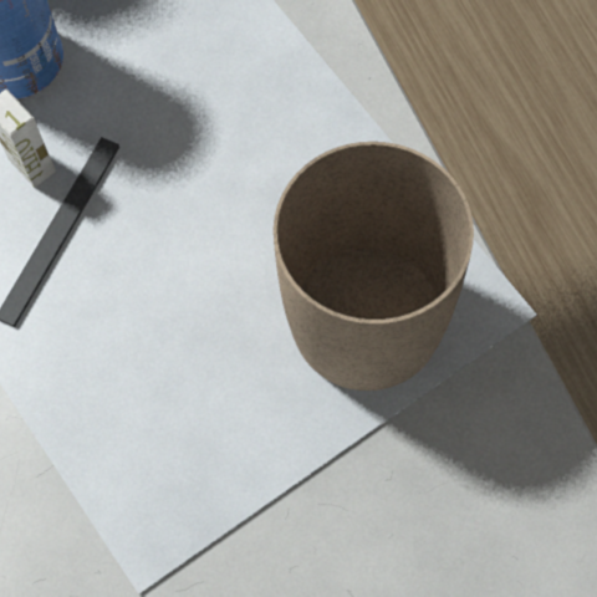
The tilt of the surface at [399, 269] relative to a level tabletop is 0 deg.
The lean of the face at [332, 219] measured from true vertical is 3 deg.
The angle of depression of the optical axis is 68 deg.
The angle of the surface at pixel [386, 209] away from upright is 3 deg.
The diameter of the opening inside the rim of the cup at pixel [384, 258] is 83 millimeters.
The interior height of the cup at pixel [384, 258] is 103 millimeters.
